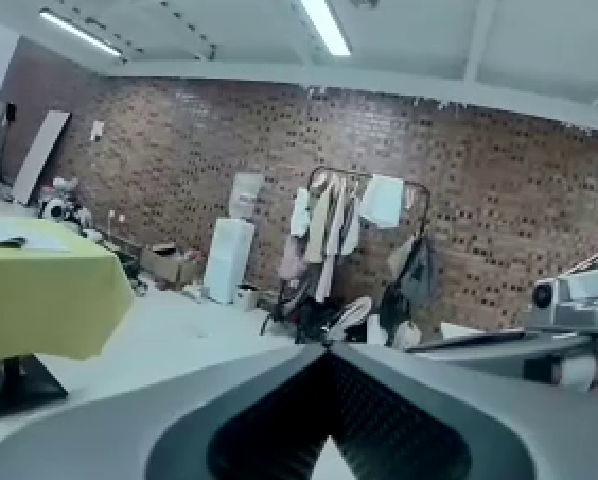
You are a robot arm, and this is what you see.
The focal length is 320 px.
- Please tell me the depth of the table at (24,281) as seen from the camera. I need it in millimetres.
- 941 mm
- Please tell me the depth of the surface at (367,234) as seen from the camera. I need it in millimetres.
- 2982 mm
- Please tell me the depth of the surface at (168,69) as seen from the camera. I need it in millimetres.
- 3922 mm
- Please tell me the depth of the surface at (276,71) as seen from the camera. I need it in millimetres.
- 3320 mm
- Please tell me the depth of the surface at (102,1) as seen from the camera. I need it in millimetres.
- 2837 mm
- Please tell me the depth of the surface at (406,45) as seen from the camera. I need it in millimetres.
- 2636 mm
